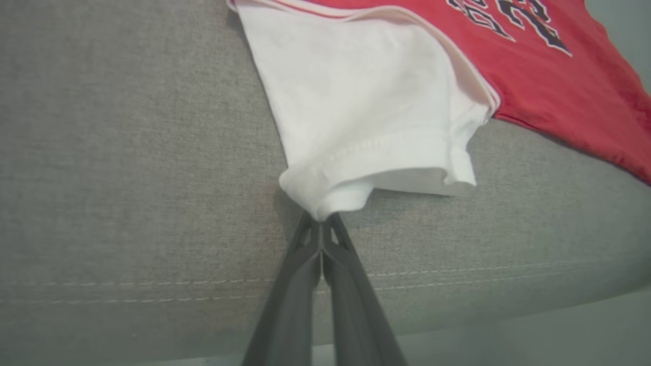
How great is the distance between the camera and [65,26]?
0.098m

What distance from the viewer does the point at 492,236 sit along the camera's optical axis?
0.464 feet

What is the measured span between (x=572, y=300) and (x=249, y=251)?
0.232 meters

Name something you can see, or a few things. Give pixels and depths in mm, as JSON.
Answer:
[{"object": "sleeve", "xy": [365, 101], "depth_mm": 114}]

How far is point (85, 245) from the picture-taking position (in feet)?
0.281

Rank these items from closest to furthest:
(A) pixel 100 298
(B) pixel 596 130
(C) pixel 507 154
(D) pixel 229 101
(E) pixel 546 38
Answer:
(A) pixel 100 298 → (D) pixel 229 101 → (C) pixel 507 154 → (B) pixel 596 130 → (E) pixel 546 38

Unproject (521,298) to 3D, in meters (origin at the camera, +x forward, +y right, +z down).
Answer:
(0.153, 0.124, 0.065)

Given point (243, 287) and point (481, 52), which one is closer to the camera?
point (243, 287)

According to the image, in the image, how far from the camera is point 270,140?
0.372 feet

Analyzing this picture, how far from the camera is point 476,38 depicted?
17.0cm

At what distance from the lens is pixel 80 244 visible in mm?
85

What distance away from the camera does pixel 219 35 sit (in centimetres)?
11.9

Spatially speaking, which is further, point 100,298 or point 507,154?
point 507,154

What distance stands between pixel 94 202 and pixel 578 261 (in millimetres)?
273

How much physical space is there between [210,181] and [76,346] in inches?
3.04

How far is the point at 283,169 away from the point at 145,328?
0.268 ft

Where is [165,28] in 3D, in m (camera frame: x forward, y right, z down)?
(0.111, -0.073, -0.077)

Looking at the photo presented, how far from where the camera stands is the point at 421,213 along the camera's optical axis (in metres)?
0.130
